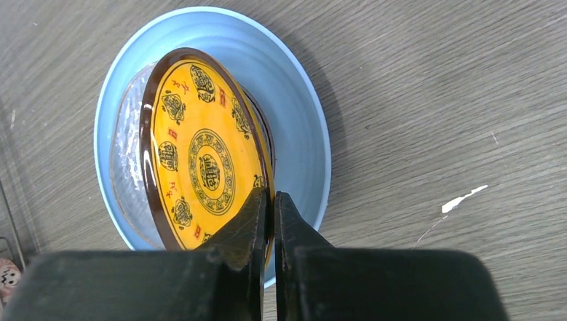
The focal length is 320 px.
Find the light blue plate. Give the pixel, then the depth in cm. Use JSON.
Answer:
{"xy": [301, 119], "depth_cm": 19.3}

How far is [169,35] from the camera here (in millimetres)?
217

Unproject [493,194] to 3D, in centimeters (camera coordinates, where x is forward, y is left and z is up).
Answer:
(17.0, -11.3, -1.8)

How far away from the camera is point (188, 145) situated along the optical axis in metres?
0.212

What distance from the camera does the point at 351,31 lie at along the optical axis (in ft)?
0.622

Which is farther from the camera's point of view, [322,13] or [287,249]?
[322,13]

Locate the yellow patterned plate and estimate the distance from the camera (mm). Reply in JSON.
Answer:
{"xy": [207, 155], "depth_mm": 205}

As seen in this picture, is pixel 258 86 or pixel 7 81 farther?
pixel 7 81

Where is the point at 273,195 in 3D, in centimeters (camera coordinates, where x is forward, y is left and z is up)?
(13.7, 0.5, -1.5)

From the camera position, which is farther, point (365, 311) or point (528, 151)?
point (528, 151)

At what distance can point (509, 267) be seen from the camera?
17.1 centimetres

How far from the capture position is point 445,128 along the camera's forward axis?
175 mm

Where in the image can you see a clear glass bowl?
(127,162)

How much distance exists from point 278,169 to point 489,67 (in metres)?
0.131

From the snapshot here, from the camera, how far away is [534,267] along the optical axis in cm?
16.6

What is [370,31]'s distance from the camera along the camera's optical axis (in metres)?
0.186

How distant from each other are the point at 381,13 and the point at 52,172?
1.150 ft

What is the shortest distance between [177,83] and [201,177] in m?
0.063

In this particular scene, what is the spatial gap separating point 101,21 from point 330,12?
0.209 m

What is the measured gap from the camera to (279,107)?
203mm
